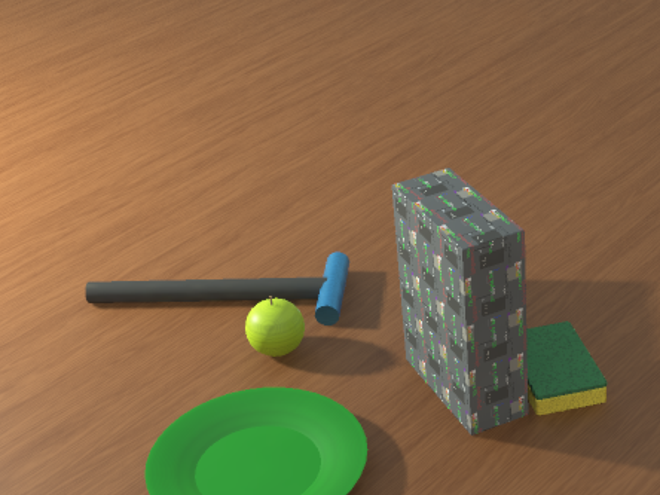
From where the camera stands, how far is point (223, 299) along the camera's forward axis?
1392 millimetres

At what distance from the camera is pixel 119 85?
1978 mm

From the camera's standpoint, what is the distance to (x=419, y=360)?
123.3 centimetres

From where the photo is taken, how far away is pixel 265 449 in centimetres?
116.7

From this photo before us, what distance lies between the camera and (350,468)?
43.91 inches

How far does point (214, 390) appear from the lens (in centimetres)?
126.1

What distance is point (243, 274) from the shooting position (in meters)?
1.45

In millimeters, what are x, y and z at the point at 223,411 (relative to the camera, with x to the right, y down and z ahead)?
(-105, 161, 1210)

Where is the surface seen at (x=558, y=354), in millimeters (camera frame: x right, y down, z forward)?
(226, 106, 1212)

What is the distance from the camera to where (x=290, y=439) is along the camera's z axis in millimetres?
1176

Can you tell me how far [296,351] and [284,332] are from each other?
45 millimetres

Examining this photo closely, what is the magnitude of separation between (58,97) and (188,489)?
1.00m

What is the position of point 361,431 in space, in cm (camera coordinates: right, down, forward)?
(3.0, 17.4, 115.4)

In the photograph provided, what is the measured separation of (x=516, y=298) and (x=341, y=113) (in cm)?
75.6

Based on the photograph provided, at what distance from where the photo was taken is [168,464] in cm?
115.0

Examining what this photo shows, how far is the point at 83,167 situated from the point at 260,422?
0.67 meters

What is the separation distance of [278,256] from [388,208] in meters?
0.17
